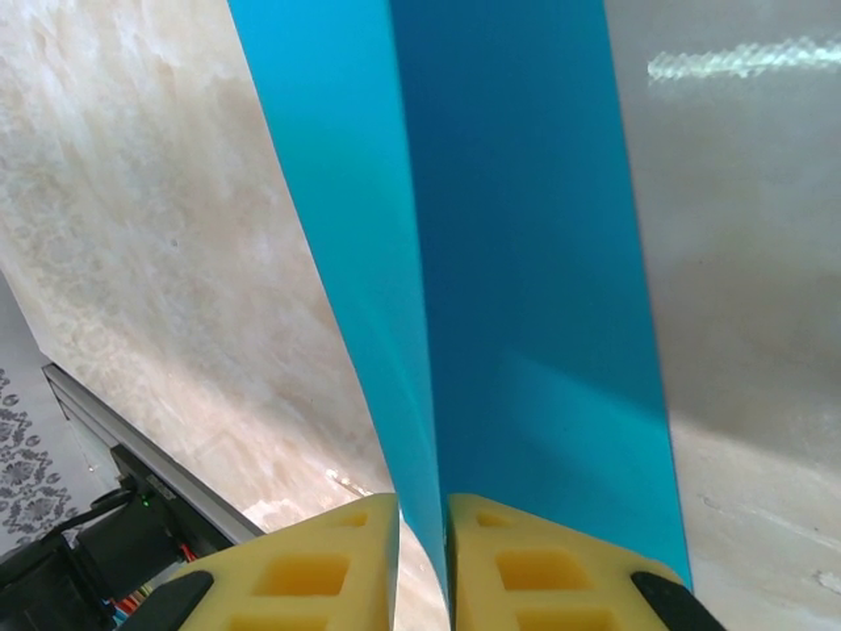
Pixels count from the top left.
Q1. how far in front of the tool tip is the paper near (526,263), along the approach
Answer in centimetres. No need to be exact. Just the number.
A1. 3

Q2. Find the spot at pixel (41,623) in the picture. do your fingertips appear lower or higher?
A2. Higher.

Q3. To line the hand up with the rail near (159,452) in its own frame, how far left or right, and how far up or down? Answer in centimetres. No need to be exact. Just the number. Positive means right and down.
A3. (-20, 19)

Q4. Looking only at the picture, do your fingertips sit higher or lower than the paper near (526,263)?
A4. Lower.

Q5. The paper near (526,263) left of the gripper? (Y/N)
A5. N.

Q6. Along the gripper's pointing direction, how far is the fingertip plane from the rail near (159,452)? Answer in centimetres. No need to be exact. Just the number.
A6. 24

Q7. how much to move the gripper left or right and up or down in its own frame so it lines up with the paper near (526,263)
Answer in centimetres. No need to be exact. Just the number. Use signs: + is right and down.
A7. (2, -4)

